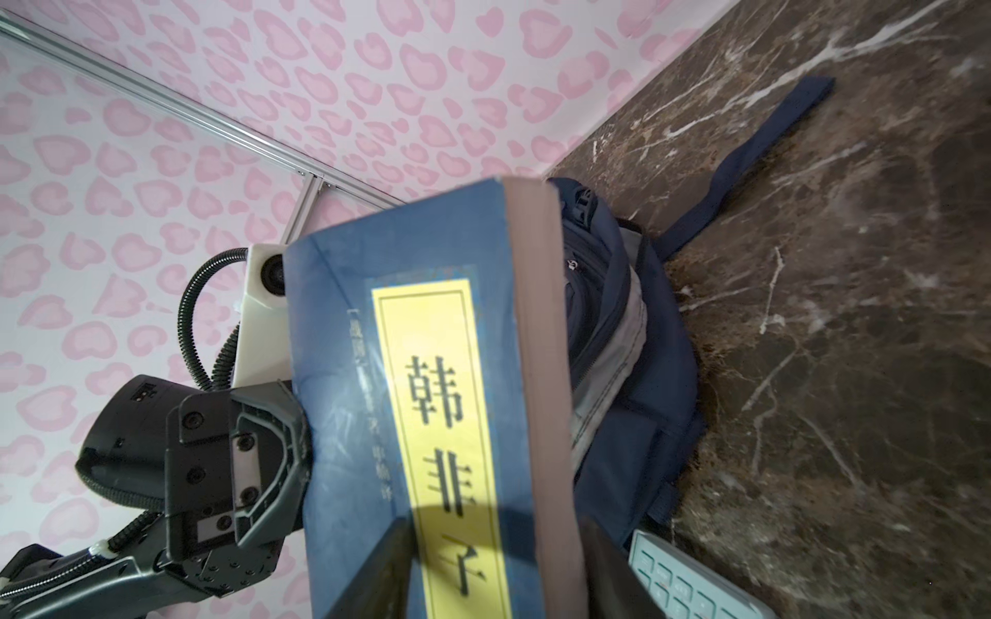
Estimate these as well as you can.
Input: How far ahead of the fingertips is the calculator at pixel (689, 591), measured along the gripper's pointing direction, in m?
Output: Something like 0.046 m.
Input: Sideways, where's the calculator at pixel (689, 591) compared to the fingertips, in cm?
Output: Something like 11.5 cm right.
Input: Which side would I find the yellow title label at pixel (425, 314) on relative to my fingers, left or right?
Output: left
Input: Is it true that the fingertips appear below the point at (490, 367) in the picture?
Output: Yes.
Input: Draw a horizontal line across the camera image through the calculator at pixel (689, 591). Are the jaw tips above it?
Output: Yes.
